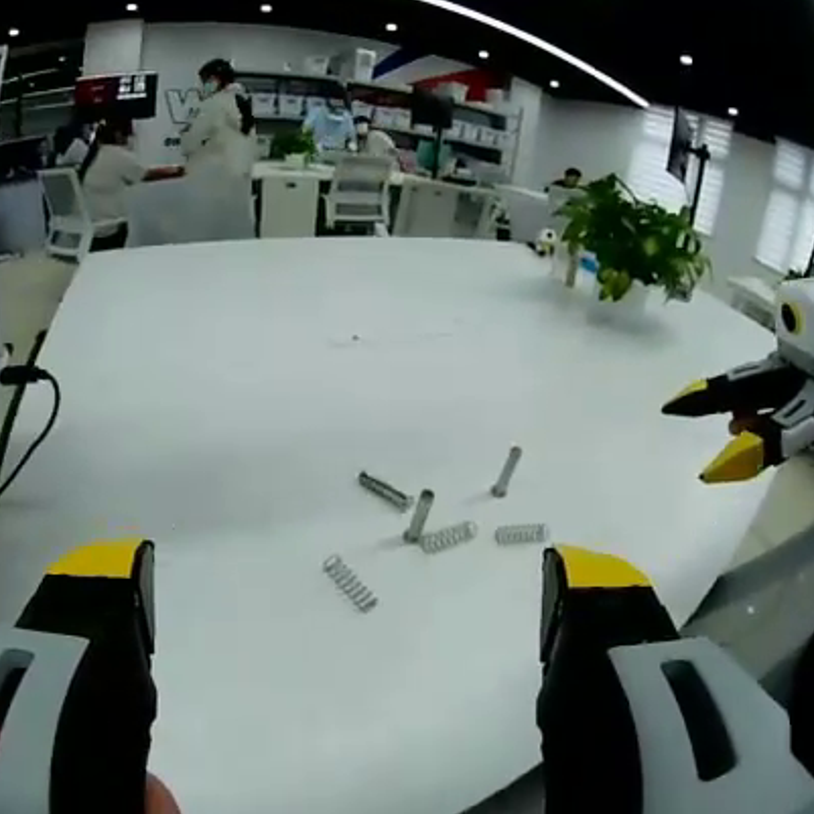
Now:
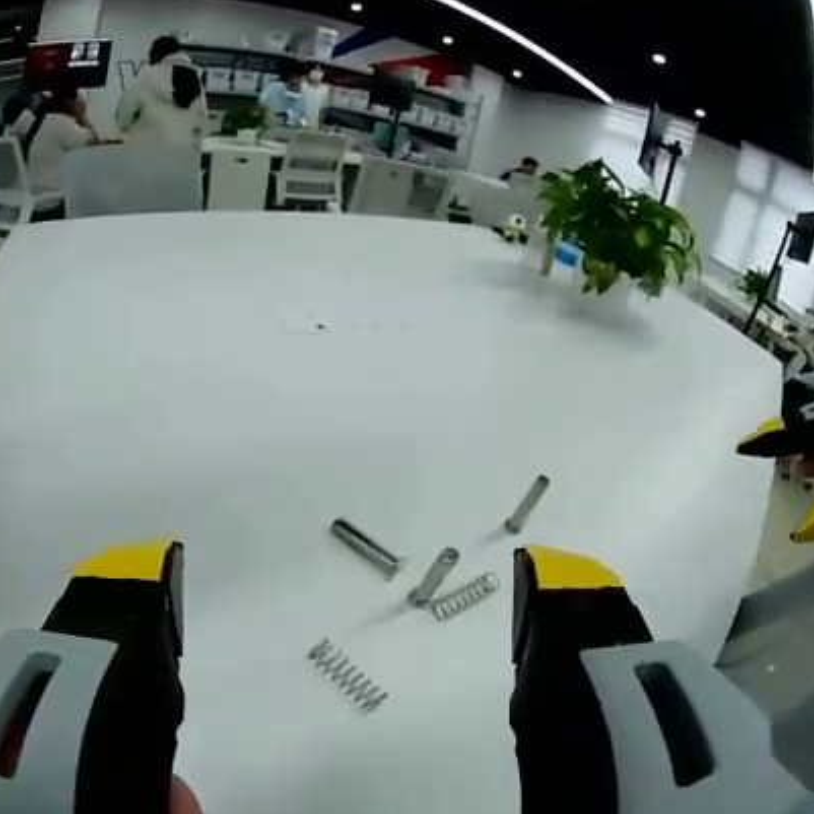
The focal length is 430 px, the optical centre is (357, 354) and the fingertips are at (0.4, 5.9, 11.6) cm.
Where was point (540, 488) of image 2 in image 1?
[515, 456]
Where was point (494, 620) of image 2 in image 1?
[475, 563]
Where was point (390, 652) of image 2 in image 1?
[385, 572]
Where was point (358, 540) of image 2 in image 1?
[372, 491]
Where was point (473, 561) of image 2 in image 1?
[461, 513]
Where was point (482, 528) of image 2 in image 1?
[472, 491]
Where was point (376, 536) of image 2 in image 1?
[387, 490]
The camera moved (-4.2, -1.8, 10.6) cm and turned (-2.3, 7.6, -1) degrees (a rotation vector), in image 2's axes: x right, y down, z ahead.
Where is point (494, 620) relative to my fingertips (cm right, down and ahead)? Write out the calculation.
Match in image 1: (475, 563)
Lens distortion: too large to triangulate
Depth by eye ≈ 24.4 cm
Right of the camera ≈ 9.4 cm
Down from the camera ≈ 18.3 cm
From the fingertips = (right, down, depth) - fingertips = (9.4, 18.3, 24.4) - (0.4, 5.9, 11.6) = (9.0, 12.4, 12.8) cm
Is that point where the fingertips would close? no
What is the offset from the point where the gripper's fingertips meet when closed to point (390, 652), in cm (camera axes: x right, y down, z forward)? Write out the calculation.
Match in image 1: (385, 572)
Lens distortion: too large to triangulate
Depth by eye ≈ 21.7 cm
Right of the camera ≈ 2.1 cm
Down from the camera ≈ 18.3 cm
From the fingertips = (right, down, depth) - fingertips = (2.1, 18.3, 21.7) - (0.4, 5.9, 11.6) = (1.7, 12.4, 10.1) cm
Is that point where the fingertips would close? no
